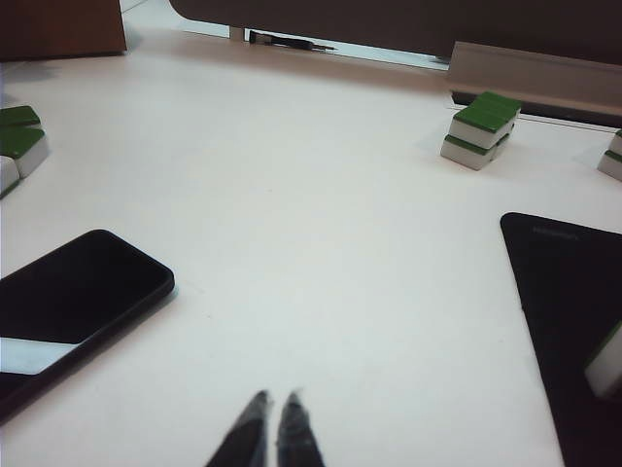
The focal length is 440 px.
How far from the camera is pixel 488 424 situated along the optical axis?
225 mm

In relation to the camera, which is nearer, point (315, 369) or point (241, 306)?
point (315, 369)

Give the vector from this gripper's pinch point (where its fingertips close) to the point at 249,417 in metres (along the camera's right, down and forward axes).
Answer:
(-0.024, 0.049, 0.116)

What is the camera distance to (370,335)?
0.856 ft

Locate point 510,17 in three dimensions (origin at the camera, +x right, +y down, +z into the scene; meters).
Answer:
(0.268, -0.303, 0.621)

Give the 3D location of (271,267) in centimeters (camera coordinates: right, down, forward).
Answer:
(-3.2, 2.2, 29.7)

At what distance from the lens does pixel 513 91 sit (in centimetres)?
64.8

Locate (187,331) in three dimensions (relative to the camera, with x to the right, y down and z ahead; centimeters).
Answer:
(-7.4, 5.4, 24.8)

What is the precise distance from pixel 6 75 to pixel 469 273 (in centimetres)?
53.1

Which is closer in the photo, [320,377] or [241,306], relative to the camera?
[320,377]

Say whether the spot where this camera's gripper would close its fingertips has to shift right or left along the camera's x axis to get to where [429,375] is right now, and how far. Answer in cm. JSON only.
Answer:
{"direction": "right", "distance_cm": 7.0}

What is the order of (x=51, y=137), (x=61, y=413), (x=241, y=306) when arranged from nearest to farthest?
(x=61, y=413) < (x=241, y=306) < (x=51, y=137)

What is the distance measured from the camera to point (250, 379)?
229 mm

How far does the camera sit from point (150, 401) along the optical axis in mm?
213

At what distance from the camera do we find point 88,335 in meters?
0.223

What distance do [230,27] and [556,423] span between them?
0.659 metres

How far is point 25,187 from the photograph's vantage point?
33.5cm

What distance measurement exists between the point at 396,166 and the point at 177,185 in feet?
0.668

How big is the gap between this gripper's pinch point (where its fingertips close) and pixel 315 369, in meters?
0.147

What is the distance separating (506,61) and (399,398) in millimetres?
561

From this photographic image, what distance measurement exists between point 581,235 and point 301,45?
506 millimetres

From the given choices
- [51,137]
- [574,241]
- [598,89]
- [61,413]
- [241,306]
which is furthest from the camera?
[598,89]

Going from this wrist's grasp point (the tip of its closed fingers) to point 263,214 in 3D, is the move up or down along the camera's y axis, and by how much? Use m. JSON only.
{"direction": "up", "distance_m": 0.054}

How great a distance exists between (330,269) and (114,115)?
0.294 meters

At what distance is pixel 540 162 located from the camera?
0.472 metres

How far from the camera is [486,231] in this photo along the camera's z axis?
1.183 ft
